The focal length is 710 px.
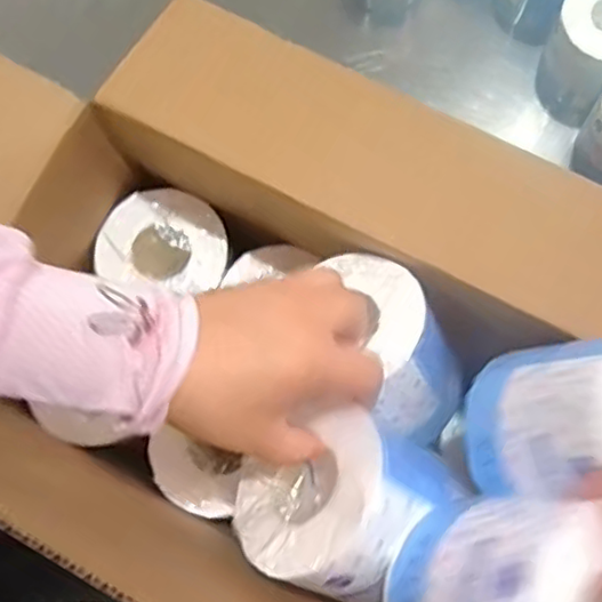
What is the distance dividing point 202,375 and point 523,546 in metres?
0.159

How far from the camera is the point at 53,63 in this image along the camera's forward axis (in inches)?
36.18

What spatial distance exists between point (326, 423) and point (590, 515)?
0.482 feet

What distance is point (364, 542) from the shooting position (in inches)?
14.11

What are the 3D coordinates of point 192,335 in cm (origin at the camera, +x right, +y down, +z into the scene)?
(-5.0, 1.6, 33.7)

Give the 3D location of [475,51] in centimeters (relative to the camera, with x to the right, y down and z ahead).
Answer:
(21.7, -30.9, 86.4)

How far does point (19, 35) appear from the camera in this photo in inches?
36.35

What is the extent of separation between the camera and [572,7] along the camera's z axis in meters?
0.688

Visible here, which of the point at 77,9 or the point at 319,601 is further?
the point at 77,9

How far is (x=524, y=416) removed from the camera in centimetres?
36.2

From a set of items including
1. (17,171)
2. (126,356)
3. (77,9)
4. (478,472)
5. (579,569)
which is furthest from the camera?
(77,9)

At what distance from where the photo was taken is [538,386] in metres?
0.359

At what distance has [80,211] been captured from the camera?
51.6 cm

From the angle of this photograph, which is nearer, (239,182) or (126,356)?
(126,356)

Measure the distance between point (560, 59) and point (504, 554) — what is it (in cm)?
59.5

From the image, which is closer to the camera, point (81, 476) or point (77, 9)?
point (81, 476)

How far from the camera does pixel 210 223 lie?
1.827 ft

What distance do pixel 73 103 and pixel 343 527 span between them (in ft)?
1.010

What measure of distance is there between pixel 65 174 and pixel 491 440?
313 millimetres

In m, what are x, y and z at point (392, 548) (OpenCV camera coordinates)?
(0.048, 0.128, 0.370)

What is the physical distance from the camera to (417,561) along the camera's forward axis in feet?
1.158

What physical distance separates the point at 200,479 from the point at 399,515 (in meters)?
0.182

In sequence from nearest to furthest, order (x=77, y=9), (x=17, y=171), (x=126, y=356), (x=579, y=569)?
(x=579, y=569) < (x=126, y=356) < (x=17, y=171) < (x=77, y=9)
